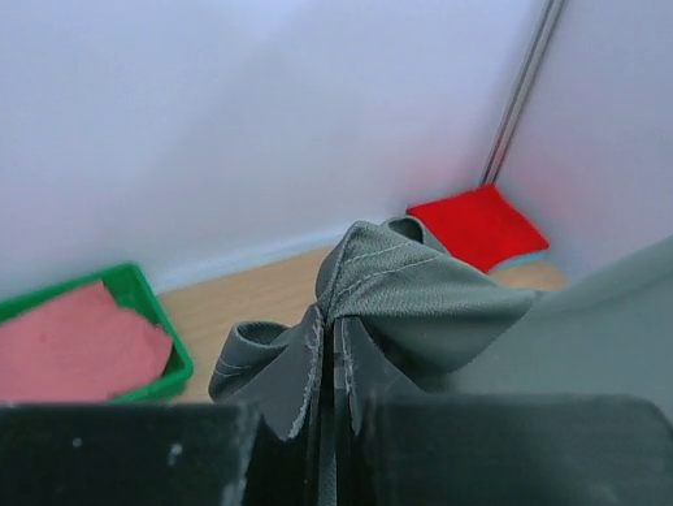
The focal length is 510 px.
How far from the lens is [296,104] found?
808 millimetres

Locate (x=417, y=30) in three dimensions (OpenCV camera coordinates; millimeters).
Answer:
(133, -364, 831)

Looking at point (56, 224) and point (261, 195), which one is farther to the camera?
point (261, 195)

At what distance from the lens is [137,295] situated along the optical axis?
2.646 feet

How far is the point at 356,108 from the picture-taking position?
0.87 m

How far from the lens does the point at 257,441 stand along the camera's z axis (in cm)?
3.7

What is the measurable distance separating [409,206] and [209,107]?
1.687 feet

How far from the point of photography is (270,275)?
931 mm

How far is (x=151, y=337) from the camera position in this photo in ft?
2.42

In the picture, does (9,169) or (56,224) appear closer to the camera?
(9,169)

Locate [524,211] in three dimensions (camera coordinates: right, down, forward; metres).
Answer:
(0.416, -0.092, 1.122)

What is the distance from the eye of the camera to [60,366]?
0.68 metres

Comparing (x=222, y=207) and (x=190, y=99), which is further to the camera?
(x=222, y=207)

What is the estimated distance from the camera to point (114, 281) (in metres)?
0.81

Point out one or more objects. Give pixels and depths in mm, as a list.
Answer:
- cloth bunches (382,282): 146 mm

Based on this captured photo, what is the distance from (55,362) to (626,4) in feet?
3.38

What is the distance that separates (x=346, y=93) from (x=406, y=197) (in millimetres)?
308

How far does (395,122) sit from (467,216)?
268mm
